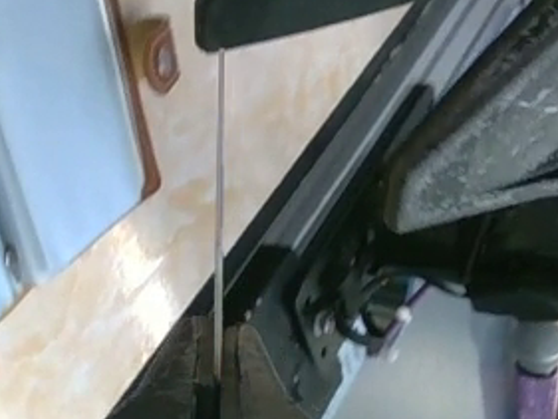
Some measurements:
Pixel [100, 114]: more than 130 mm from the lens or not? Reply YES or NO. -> YES
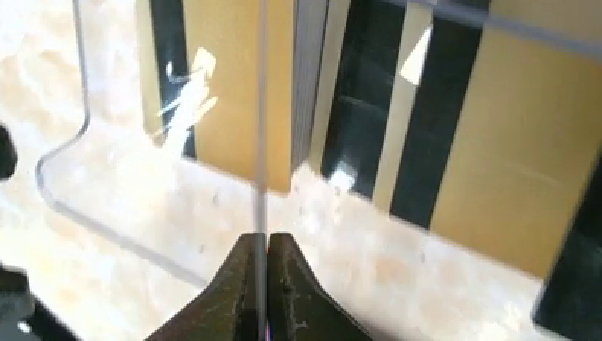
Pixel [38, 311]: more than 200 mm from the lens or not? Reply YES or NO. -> YES
